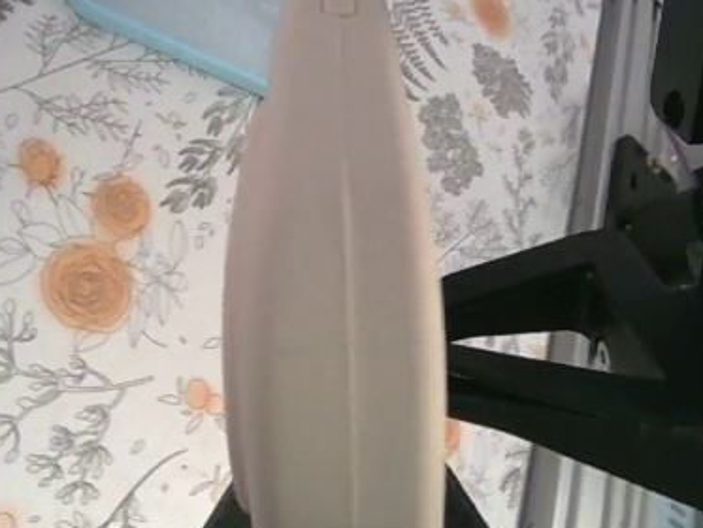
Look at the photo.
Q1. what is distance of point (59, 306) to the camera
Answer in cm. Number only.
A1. 32.6

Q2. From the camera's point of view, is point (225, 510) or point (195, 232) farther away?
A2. point (195, 232)

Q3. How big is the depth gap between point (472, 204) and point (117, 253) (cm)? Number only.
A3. 16.3

